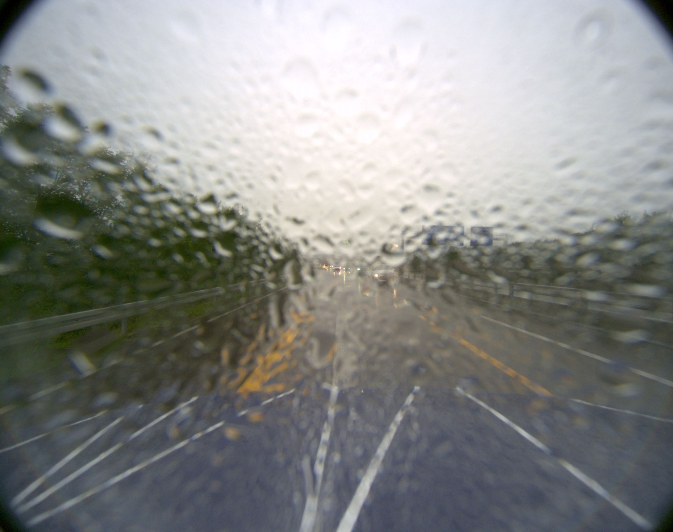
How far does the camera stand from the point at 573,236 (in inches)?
1622

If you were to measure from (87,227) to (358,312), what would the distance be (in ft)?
32.1

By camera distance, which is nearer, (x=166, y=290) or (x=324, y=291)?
(x=166, y=290)

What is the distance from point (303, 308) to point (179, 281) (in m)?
8.41

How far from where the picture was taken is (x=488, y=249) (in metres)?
63.7

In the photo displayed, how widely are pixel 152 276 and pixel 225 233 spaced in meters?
6.96

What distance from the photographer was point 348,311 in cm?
847

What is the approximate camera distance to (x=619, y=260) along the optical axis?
32.0 metres

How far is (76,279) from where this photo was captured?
7.89 metres

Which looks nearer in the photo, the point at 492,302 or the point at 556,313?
the point at 556,313

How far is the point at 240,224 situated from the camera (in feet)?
74.4

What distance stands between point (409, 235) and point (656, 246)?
32369 millimetres

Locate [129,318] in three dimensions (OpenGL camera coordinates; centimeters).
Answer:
(-486, -117, -550)

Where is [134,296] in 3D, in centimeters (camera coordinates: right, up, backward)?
(-875, -120, -1014)

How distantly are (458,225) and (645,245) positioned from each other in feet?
84.1

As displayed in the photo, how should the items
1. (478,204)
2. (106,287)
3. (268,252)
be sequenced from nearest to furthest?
(106,287)
(268,252)
(478,204)

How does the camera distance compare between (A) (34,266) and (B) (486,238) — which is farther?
(B) (486,238)

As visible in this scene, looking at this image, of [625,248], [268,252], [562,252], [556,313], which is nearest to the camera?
[556,313]

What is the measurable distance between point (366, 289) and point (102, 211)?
13.6 meters

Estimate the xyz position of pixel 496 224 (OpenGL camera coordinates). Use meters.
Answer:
(33.62, 9.23, -50.01)

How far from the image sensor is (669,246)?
2687 cm

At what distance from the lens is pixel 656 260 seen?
28071 millimetres

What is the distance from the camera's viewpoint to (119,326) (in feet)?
17.2
